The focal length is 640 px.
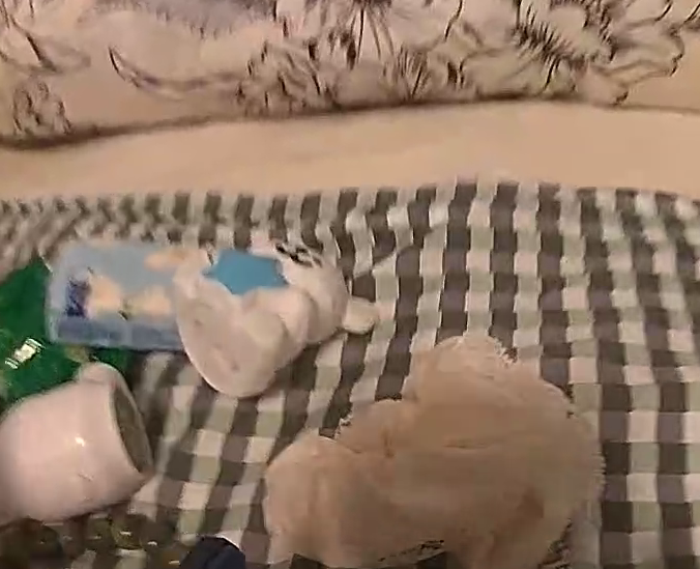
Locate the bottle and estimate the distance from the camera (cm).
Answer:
(29, 471), 18.8 cm

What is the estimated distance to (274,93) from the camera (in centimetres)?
37.4

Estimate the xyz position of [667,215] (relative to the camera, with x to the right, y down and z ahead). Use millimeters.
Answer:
(136, -33, 253)

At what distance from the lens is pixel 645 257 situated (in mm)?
237

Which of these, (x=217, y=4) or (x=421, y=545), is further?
(x=217, y=4)

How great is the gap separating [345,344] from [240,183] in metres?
0.142

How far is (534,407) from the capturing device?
15.8 centimetres

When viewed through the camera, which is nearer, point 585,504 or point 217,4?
point 585,504

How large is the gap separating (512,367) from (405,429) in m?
0.033

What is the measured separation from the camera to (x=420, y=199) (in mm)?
290

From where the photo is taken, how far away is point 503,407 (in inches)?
6.20

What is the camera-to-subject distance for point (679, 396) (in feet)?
0.613

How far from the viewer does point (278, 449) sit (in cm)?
21.1

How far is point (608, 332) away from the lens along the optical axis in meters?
0.214

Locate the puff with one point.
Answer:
[433,471]

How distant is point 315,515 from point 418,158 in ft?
0.703

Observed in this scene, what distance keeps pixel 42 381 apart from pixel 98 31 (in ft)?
0.804

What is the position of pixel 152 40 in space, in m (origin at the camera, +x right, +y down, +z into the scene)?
(-0.127, -0.150, 0.364)

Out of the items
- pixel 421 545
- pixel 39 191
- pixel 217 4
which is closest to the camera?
pixel 421 545
